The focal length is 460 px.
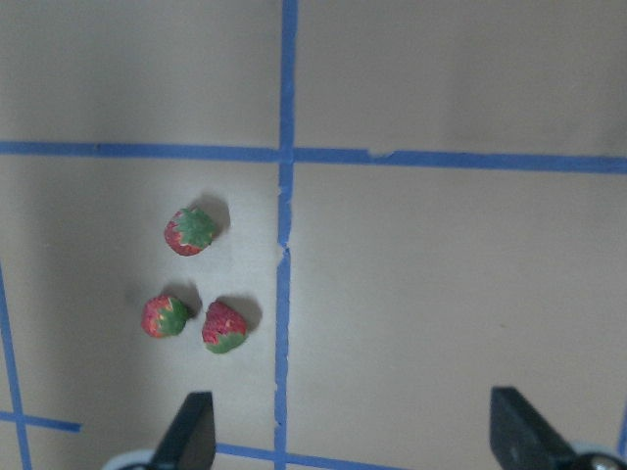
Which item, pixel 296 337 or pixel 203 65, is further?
pixel 296 337

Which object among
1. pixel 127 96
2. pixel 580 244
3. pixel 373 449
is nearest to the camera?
pixel 580 244

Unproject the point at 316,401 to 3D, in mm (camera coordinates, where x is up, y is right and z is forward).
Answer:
(-124, 2, 342)

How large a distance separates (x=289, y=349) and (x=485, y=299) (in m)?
0.142

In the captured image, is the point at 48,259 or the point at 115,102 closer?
the point at 115,102

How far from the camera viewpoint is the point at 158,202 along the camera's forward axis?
0.326 m

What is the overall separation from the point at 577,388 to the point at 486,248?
0.383 feet

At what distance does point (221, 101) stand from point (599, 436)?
34.4 centimetres

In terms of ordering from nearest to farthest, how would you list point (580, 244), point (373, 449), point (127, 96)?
1. point (580, 244)
2. point (127, 96)
3. point (373, 449)

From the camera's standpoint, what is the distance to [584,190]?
0.278m

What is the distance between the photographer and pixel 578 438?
1.032 feet

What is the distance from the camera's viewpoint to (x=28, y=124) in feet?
1.082

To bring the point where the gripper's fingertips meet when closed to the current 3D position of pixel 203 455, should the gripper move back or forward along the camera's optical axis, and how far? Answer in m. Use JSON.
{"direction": "back", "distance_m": 0.029}

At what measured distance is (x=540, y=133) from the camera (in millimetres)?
274

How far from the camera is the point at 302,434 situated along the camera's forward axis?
1.149 ft

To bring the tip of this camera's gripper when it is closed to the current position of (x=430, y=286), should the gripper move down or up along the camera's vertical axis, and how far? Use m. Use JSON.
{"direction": "up", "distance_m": 0.024}

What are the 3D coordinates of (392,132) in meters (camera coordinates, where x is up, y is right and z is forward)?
(0.066, 0.049, 0.288)

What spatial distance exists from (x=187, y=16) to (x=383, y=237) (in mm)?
192

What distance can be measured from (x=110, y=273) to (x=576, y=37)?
0.348 metres

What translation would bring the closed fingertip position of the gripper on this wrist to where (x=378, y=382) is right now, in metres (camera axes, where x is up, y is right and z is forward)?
(-0.048, 0.034, 0.169)

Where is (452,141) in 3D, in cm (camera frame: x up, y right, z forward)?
(6.0, 8.6, 28.4)

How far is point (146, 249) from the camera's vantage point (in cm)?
33.6

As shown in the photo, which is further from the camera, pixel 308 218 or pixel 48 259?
pixel 48 259

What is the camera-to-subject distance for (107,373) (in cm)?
36.7

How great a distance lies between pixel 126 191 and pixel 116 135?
0.130ft

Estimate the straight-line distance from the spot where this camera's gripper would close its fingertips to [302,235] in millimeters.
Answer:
165

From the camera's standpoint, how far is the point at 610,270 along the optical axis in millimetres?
286
